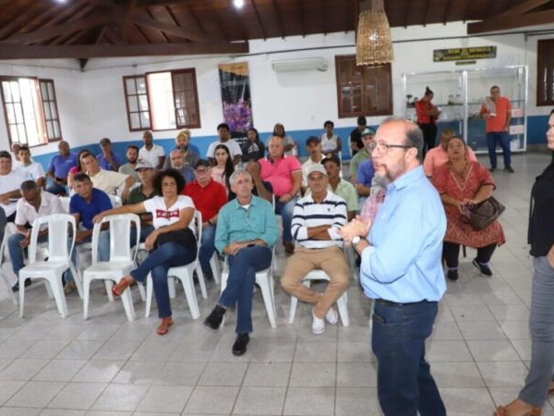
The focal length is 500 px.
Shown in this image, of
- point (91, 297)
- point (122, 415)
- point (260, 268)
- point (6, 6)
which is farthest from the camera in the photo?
point (6, 6)

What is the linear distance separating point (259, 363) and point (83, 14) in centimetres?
854

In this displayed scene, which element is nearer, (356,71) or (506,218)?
(506,218)

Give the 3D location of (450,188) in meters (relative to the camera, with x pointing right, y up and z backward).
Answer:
(1.39, 0.16, -4.06)

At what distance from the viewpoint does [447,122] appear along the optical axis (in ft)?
35.5

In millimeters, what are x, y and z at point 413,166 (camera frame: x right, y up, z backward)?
(456, 137, -1688)

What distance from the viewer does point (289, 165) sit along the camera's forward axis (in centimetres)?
532

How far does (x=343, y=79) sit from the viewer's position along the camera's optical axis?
10892 mm

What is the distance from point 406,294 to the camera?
1.71m

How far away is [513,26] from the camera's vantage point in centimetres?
935

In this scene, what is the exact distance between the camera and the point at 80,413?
263 centimetres

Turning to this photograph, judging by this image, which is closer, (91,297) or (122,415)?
(122,415)

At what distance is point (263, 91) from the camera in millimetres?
11138

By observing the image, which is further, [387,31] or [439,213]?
[387,31]

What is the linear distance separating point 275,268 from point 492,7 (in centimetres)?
807

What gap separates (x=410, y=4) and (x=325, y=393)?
29.0ft

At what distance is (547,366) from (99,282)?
12.4ft

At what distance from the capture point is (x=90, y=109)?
39.3 feet

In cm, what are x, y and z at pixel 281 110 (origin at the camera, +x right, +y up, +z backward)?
(9, 216, -1117)

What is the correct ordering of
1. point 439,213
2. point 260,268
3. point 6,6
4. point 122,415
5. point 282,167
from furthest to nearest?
point 6,6, point 282,167, point 260,268, point 122,415, point 439,213

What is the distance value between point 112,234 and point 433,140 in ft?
24.8

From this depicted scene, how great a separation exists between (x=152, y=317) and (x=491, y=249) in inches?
108

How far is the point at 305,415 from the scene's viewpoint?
2.46m
